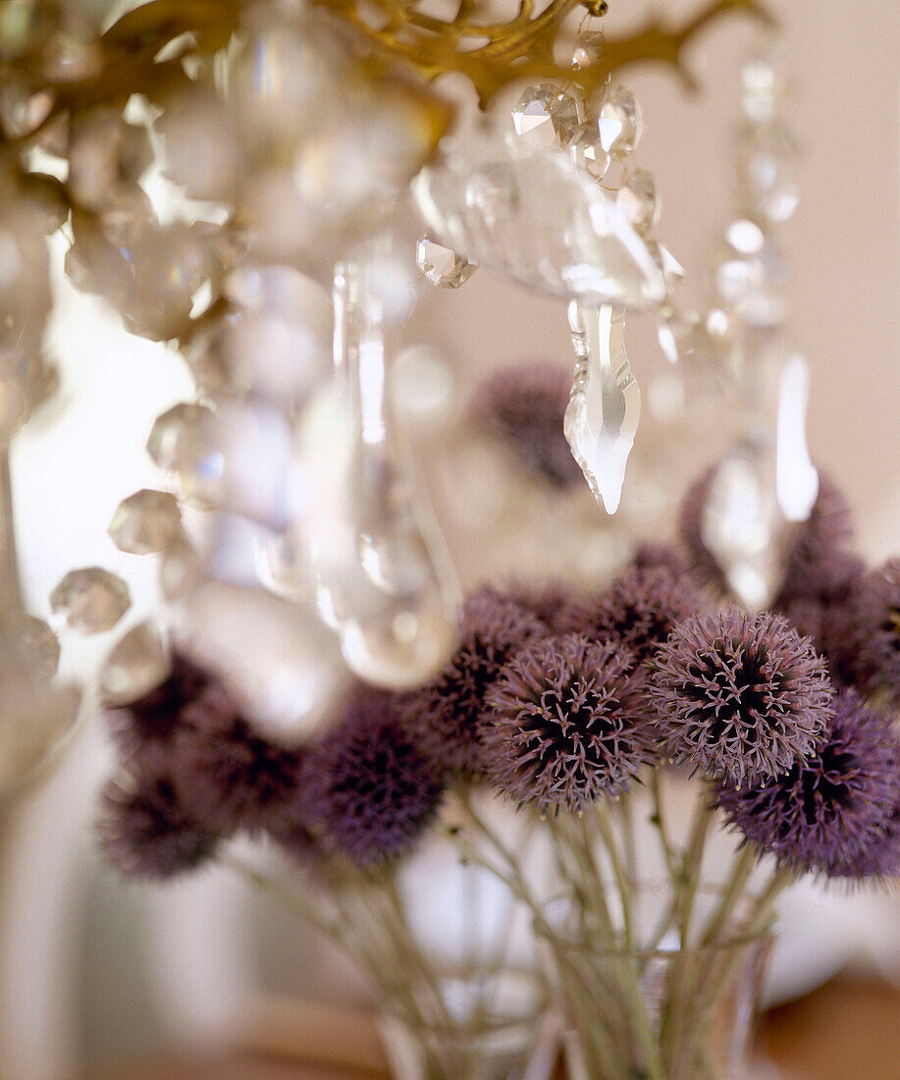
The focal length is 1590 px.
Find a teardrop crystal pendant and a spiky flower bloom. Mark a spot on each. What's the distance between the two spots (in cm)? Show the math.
Teardrop crystal pendant: pixel (372, 510), depth ≈ 39.8 cm
Spiky flower bloom: pixel (740, 695), depth ≈ 38.1 cm
Offset across the image ≈ 10.0 cm
Depth offset = 39.8 − 38.1 = 1.7 cm
Distance = √(offset across the image² + depth offset²) = √(10.0² + 1.7²) = 10.1 cm
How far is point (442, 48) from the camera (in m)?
0.378
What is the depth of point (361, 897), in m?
0.512
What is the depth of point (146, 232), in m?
0.387
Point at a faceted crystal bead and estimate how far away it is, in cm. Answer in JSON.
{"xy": [523, 227], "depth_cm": 30.0}
